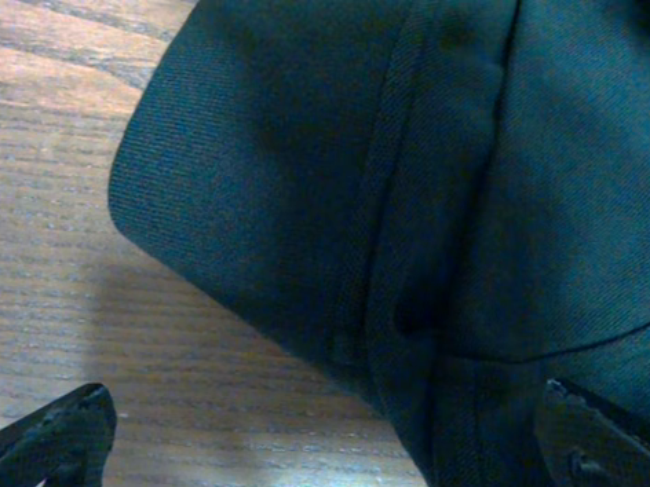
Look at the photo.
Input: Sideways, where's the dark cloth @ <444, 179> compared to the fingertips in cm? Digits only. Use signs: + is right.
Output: 3.0
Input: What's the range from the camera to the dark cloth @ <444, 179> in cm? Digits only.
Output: 11.3
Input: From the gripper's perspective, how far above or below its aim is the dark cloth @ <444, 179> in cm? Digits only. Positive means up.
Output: 3.8
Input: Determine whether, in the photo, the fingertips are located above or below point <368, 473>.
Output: above
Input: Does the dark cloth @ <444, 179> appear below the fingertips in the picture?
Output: no
